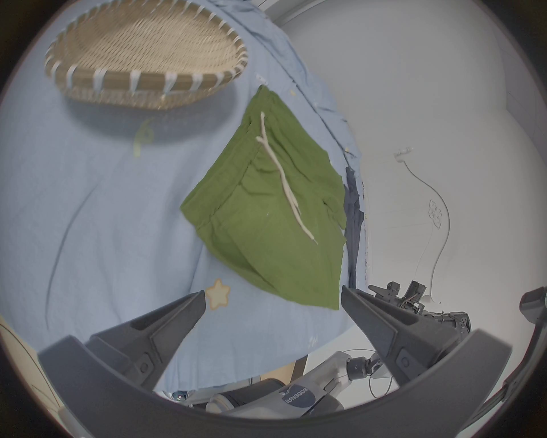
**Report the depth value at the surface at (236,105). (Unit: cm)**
22.4 centimeters

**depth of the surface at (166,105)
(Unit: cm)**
10.2 centimeters

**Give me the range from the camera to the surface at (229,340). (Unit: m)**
0.157 meters

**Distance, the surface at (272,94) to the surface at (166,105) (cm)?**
29.0 centimeters

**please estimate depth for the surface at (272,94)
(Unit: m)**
0.294 meters

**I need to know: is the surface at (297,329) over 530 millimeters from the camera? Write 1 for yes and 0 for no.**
0

